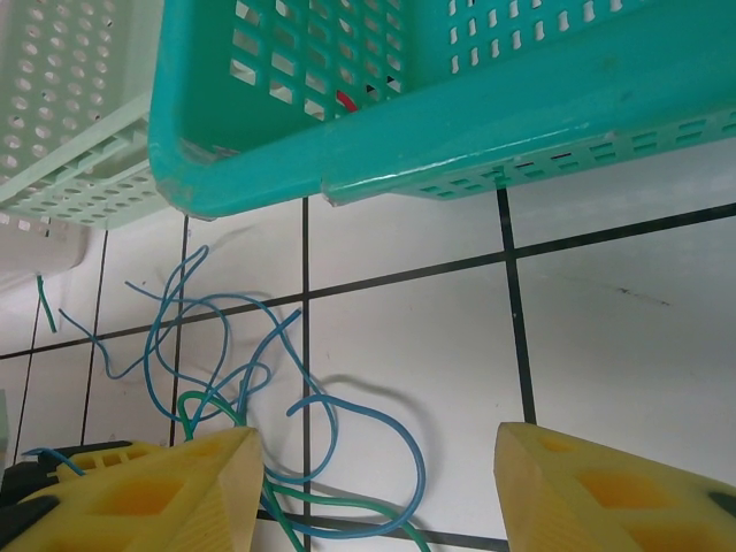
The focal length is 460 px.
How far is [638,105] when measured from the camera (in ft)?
0.20

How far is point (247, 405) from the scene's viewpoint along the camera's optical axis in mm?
228

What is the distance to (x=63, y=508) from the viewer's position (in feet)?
0.20

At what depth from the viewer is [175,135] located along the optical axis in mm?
117

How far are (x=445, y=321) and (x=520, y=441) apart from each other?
10.0cm

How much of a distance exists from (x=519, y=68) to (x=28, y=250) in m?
0.37

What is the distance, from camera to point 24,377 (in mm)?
374

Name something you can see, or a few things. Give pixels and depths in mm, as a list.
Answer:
- teal basket (460, 127): 72 mm

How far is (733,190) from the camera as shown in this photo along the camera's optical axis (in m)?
0.14

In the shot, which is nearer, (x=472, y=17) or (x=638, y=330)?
(x=638, y=330)

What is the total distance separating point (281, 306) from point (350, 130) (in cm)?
15.7

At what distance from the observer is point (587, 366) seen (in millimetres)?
148

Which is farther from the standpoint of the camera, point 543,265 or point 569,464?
point 543,265

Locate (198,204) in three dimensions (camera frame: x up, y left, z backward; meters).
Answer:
(0.018, 0.040, -0.106)

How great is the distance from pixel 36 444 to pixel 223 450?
360mm

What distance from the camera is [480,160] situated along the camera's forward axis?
7.2 cm

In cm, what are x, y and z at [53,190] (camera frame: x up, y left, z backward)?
(5.2, 18.2, -26.0)

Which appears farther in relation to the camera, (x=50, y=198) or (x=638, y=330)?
(x=50, y=198)
